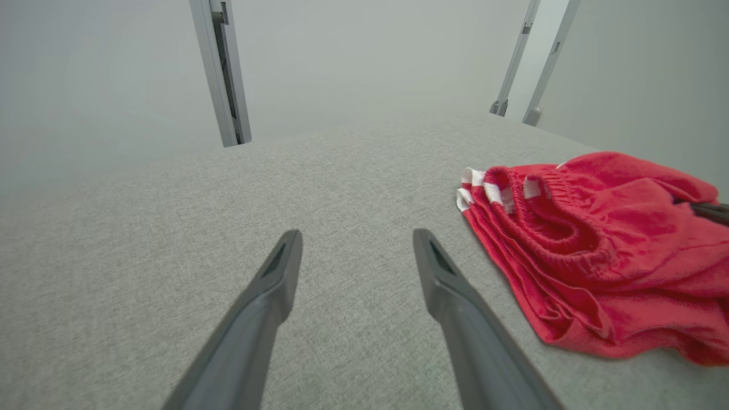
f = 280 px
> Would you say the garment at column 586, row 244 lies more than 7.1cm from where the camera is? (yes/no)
Yes
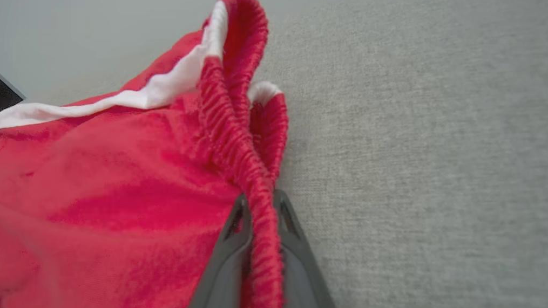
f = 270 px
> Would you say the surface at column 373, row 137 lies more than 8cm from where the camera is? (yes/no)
Yes
